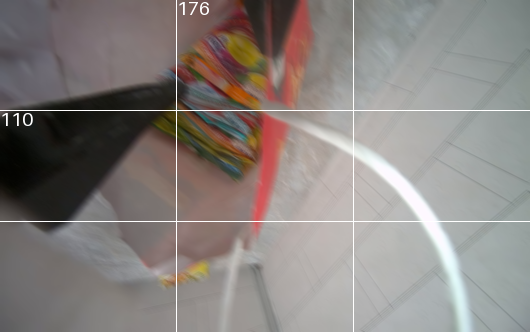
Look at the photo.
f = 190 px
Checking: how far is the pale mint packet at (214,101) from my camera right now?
26.5 cm
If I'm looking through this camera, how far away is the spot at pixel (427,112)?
43.4 cm
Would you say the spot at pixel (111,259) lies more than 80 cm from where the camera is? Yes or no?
No
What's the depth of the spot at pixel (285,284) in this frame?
68.1 cm
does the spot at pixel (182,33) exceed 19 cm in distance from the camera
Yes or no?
Yes
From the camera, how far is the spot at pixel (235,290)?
71.5 cm
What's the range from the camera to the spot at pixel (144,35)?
25.8 cm
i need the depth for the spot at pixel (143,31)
25.4 cm
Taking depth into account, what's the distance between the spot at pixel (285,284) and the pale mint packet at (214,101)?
67.5 cm
